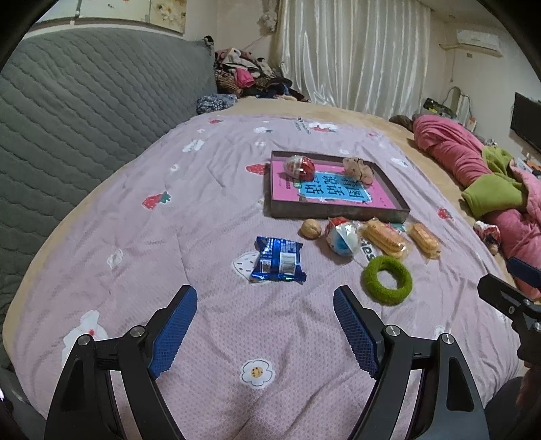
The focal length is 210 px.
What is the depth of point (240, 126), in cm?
74.4
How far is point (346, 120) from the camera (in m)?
1.07
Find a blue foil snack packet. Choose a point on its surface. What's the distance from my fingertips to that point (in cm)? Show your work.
Where the fingertips would meet: pixel (266, 286), depth: about 13.1 cm
Blue foil snack packet: pixel (278, 260), depth: about 27.5 cm
Forward = object depth - fingertip depth = 27.5 - 13.1 = 14.4 cm
Right of the fingertips: about 1.5 cm
Down from the fingertips: about 0.2 cm
Total distance = sqrt(forward^2 + right^2 + down^2) = sqrt(14.4^2 + 1.5^2 + 0.2^2) = 14.5 cm
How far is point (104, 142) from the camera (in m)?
0.45
